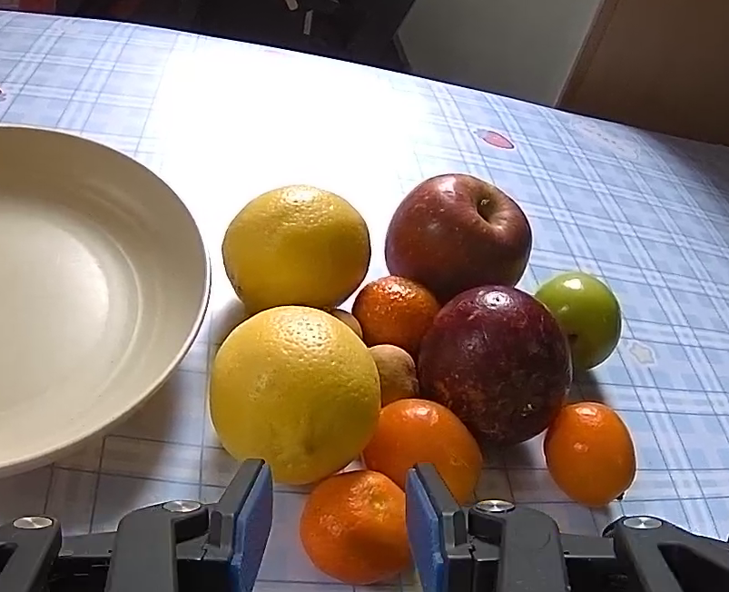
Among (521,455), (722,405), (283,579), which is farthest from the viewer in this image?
(722,405)

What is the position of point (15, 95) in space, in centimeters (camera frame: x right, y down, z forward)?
(-21.0, -12.3, 36.0)

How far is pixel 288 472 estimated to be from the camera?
197 millimetres

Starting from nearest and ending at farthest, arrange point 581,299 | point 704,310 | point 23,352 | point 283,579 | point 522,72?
1. point 283,579
2. point 23,352
3. point 581,299
4. point 704,310
5. point 522,72

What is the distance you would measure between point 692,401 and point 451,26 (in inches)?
44.53

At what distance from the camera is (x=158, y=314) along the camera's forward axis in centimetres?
25.2

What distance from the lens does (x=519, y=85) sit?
132.1 centimetres

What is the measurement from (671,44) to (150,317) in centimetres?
62.0

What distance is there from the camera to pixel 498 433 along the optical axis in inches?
9.33

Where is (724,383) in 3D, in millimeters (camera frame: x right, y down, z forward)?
(201, 47, 338)

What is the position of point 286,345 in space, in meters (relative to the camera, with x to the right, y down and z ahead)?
(-0.023, 0.015, 0.200)

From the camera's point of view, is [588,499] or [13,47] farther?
[13,47]

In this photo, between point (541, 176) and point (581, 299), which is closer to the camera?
point (581, 299)

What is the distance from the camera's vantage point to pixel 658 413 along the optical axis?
1.004 feet

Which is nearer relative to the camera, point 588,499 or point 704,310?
point 588,499

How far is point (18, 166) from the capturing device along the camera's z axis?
0.285 m

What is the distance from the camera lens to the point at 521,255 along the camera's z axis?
0.963 ft

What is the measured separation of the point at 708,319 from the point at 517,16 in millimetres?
1026

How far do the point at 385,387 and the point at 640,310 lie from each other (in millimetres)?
197

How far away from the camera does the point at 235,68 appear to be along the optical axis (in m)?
0.457

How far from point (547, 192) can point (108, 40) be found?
0.331 metres

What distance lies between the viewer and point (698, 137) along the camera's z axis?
0.675 metres

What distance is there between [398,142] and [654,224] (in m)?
0.192
